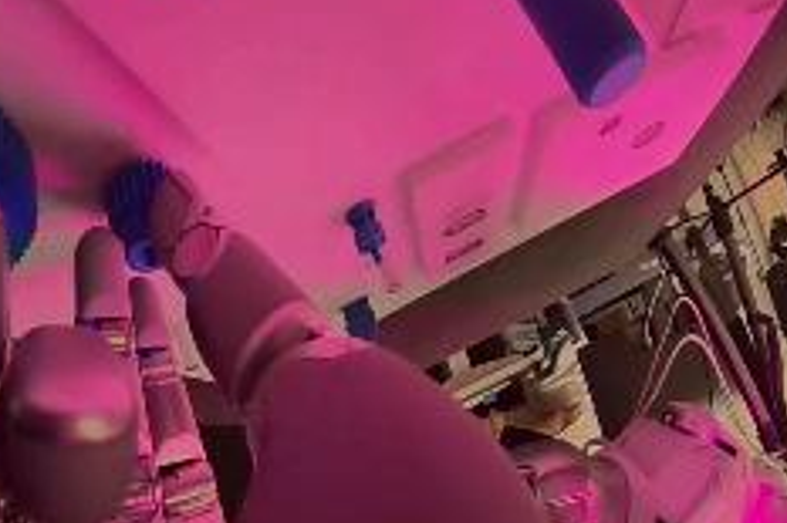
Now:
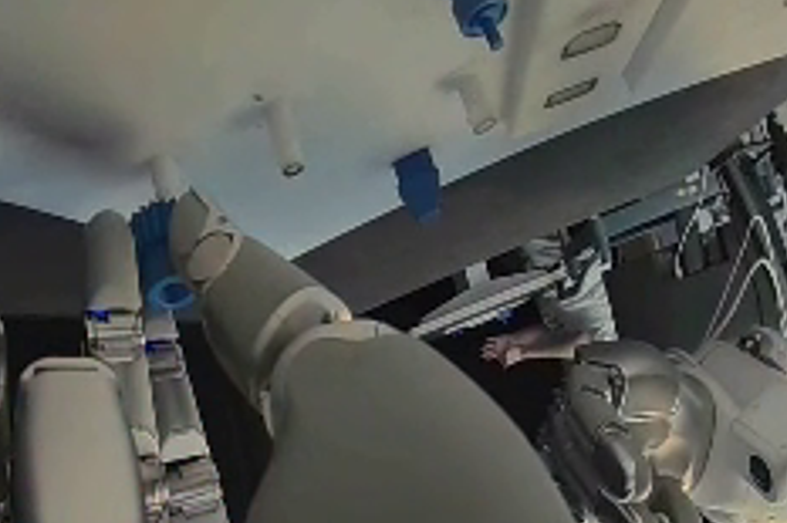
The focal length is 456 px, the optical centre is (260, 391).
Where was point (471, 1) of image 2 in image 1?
[363, 237]
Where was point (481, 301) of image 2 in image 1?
[467, 387]
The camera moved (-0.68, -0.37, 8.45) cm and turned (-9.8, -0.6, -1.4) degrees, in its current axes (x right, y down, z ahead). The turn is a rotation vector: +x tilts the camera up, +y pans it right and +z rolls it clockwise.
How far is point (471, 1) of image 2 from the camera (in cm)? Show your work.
In image 1: (363, 237)
Lens distortion: too large to triangulate
Depth ≈ 9.2 cm
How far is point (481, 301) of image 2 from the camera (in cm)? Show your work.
In image 1: (467, 387)
Lens distortion: too large to triangulate
Depth ≈ 145.2 cm
